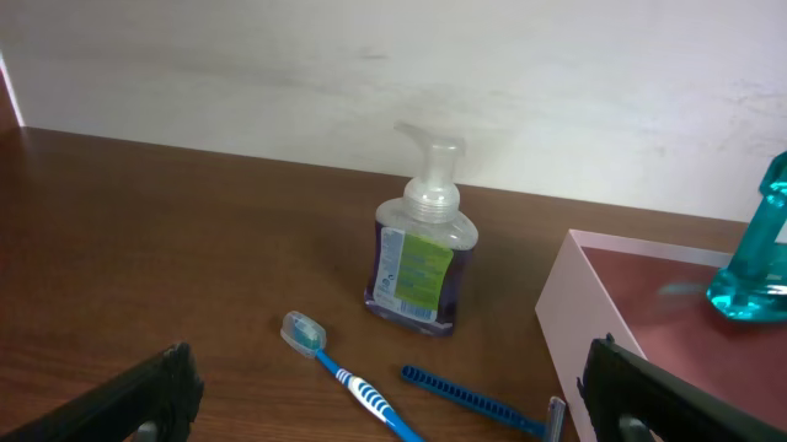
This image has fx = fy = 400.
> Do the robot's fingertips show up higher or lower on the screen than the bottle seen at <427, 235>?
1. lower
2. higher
1.
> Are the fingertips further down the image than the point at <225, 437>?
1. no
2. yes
1.
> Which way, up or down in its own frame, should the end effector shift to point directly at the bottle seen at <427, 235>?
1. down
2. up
1.
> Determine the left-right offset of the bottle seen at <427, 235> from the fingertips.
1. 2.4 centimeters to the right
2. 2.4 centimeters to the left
1.
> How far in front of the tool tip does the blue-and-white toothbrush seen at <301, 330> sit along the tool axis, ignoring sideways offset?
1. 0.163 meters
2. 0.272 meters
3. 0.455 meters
1.
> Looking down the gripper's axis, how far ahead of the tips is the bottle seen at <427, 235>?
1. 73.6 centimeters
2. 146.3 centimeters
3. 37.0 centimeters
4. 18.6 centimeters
4.
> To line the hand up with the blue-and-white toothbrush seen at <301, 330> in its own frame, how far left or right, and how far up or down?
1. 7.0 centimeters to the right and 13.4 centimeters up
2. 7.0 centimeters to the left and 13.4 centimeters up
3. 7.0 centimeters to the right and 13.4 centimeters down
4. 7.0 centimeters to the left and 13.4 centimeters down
4.
